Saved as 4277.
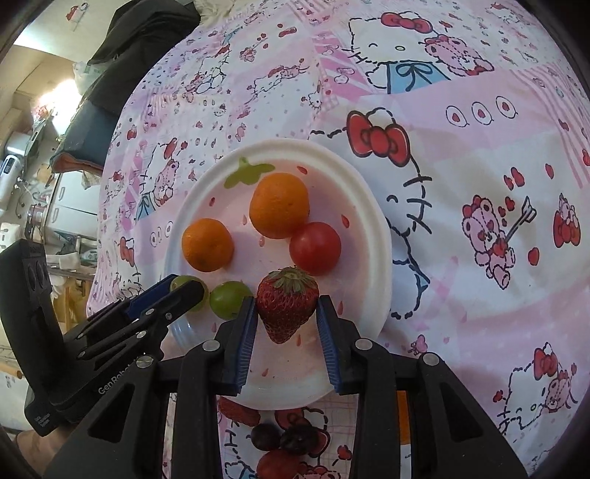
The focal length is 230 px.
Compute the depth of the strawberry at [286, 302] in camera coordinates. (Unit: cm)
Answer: 10.7 centimetres
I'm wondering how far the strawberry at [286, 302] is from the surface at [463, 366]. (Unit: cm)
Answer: 10.4 centimetres
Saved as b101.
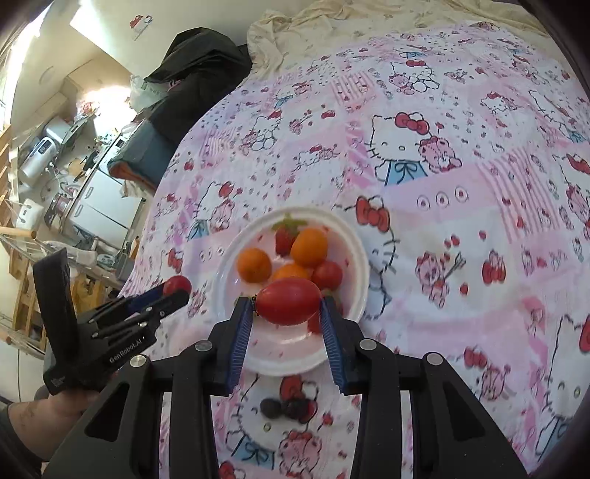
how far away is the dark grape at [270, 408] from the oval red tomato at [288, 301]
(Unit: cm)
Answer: 15.3 centimetres
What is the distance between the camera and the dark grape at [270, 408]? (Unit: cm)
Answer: 18.8 centimetres
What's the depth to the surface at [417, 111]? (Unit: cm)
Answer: 24.3 centimetres
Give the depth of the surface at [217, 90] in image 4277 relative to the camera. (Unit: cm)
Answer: 24.5 centimetres
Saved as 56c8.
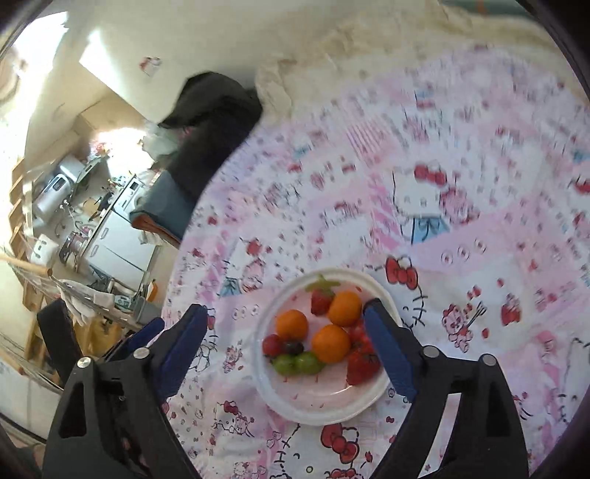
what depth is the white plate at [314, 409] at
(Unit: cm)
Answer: 20.6 centimetres
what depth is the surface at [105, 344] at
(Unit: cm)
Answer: 127.1 centimetres
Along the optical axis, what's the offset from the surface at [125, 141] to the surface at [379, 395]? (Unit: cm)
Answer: -213.6 centimetres
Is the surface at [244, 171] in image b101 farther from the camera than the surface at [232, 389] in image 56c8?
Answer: yep
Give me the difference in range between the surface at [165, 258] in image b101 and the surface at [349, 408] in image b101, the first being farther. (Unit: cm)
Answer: 21.7 centimetres
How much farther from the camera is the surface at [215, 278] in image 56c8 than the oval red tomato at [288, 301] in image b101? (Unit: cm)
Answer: 30.0 centimetres
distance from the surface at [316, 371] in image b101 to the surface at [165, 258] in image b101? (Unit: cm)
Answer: 32.6 centimetres
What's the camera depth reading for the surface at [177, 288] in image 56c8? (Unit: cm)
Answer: 46.0 centimetres
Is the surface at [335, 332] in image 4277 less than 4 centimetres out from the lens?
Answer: nope
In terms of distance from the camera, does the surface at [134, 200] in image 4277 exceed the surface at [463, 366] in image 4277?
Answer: yep
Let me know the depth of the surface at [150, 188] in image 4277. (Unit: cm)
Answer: 25.3 centimetres
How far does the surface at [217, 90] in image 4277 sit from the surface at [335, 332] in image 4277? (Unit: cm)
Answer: 31.2 centimetres
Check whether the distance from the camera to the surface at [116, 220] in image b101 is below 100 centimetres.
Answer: nope
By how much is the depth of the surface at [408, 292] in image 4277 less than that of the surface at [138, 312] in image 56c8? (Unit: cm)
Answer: 125.3 centimetres
